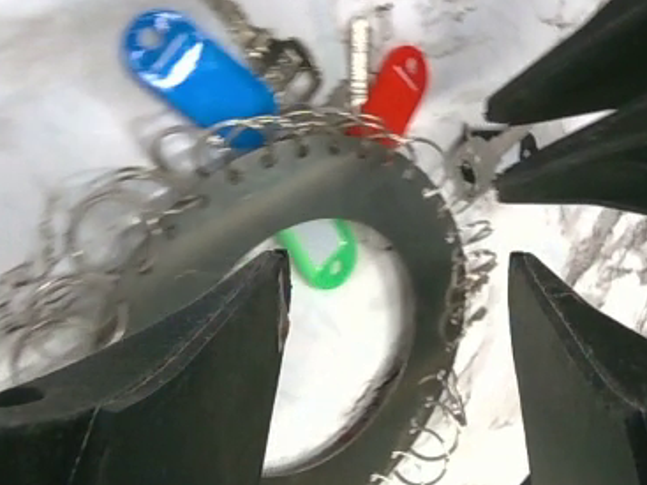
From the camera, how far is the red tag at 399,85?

24.6 centimetres

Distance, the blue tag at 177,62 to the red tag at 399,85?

8.1 centimetres

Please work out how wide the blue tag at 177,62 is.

2.2 centimetres

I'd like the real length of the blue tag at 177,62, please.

3.9 centimetres

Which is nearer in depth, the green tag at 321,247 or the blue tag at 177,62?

the blue tag

